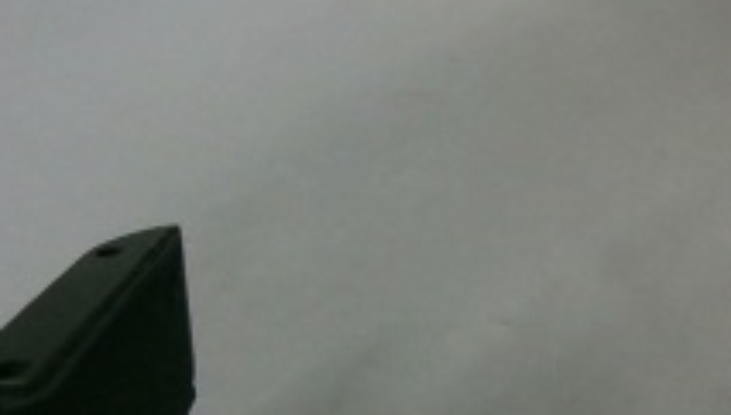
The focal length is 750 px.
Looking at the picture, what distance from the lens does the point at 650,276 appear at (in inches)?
5.14

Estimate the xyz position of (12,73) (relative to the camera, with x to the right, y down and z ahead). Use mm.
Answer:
(-79, -30, 172)

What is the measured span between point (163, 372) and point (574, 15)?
118 millimetres

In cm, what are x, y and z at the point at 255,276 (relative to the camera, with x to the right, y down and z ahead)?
(-2.0, 1.3, 14.0)

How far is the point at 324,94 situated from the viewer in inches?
6.25

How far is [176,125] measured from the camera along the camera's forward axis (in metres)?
0.160

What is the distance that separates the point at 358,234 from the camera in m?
0.142

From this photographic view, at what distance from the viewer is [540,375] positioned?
12.5cm

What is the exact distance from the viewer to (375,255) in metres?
0.139

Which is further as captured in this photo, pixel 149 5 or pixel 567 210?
pixel 149 5

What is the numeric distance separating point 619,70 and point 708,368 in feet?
0.211

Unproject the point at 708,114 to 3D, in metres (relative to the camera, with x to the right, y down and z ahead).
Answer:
(0.069, -0.019, 0.145)

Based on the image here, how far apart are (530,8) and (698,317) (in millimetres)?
77

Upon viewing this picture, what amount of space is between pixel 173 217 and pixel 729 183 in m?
0.107

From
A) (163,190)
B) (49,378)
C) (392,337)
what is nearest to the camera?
(49,378)

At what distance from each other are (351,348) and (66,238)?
62mm

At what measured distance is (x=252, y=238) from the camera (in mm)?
144

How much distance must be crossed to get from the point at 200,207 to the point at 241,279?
1.9 centimetres

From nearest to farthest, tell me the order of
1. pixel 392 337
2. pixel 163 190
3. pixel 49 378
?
pixel 49 378, pixel 392 337, pixel 163 190

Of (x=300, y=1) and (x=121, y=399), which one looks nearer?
(x=121, y=399)

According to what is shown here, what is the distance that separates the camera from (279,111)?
15.8 centimetres

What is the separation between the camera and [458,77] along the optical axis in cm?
15.7
